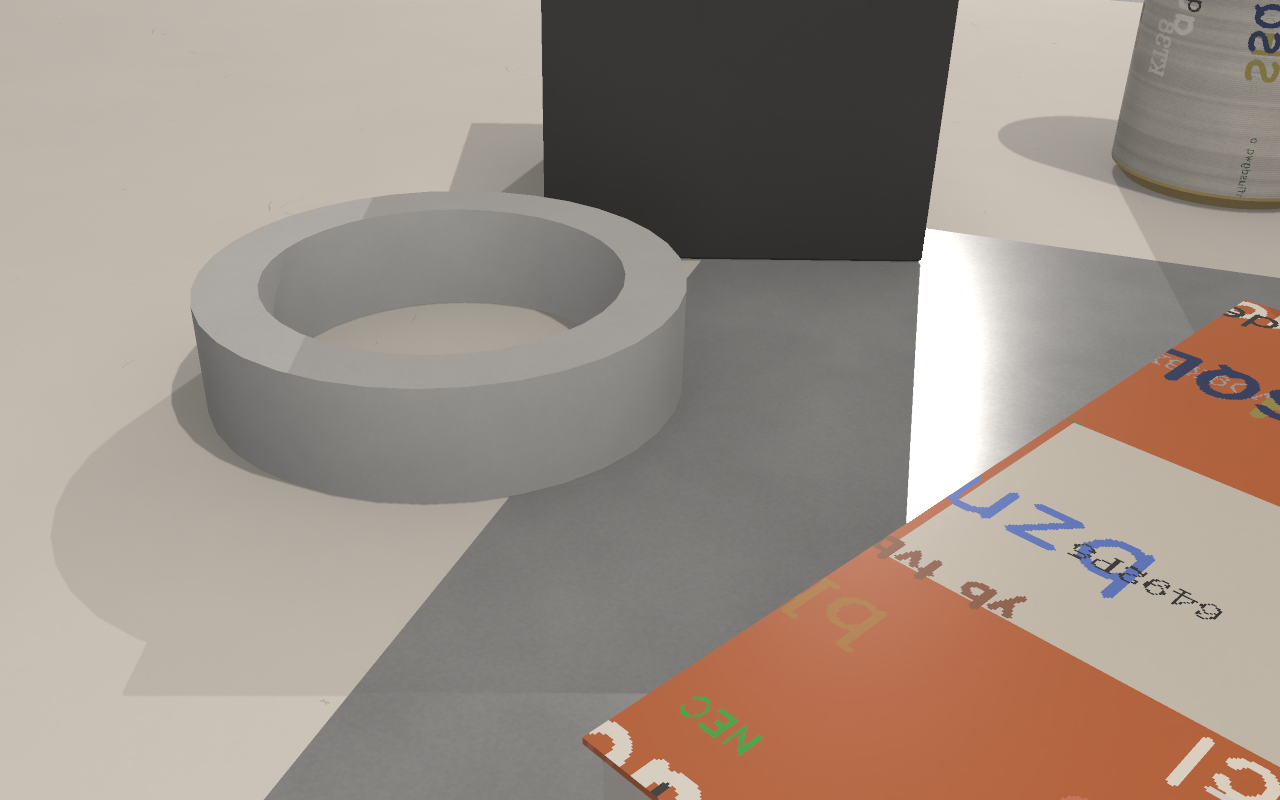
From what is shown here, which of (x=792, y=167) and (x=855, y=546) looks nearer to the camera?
(x=855, y=546)

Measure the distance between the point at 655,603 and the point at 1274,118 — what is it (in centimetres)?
26.7

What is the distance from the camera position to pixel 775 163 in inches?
12.51

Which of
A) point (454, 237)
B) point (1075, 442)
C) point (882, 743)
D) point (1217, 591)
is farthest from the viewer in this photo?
point (454, 237)

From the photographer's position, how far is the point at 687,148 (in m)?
0.315

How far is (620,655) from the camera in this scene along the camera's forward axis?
191mm

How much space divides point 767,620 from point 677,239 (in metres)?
0.182

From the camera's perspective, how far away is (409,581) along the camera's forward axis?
20.6cm

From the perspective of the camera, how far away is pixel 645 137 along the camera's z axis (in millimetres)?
314

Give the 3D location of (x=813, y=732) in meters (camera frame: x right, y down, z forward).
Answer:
(0.020, 0.039, 0.143)

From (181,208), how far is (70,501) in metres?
0.154

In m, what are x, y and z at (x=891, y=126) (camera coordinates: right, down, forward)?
(0.064, -0.070, 0.314)

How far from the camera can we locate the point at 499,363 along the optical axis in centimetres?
22.3

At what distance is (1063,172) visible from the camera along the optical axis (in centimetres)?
40.3

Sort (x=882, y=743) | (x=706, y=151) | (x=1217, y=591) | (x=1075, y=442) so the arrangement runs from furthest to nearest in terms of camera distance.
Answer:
(x=706, y=151) → (x=1075, y=442) → (x=1217, y=591) → (x=882, y=743)

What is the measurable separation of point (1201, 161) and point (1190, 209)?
0.57 inches

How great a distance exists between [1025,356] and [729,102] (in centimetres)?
9.6

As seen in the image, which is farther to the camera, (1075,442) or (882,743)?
(1075,442)

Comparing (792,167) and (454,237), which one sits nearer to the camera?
(454,237)

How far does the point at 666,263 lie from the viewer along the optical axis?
0.266 m

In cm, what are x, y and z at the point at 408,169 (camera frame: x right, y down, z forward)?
(-7.4, -7.3, 39.1)

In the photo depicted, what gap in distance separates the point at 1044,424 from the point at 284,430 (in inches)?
6.02

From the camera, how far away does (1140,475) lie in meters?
0.193
